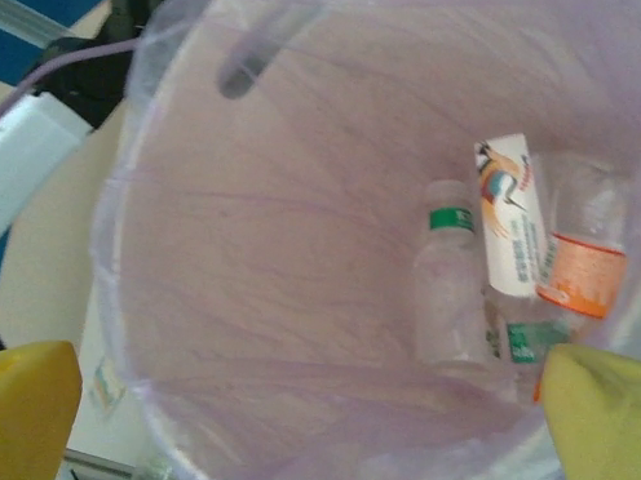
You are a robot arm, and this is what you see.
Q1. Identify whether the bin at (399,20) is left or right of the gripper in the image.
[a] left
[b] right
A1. [b] right

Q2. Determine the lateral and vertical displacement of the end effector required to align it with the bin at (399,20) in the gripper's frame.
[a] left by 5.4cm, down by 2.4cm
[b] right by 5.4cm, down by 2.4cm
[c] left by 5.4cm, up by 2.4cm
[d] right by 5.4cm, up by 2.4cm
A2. [d] right by 5.4cm, up by 2.4cm

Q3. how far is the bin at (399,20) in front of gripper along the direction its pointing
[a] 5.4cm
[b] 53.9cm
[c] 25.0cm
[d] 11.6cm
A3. [c] 25.0cm

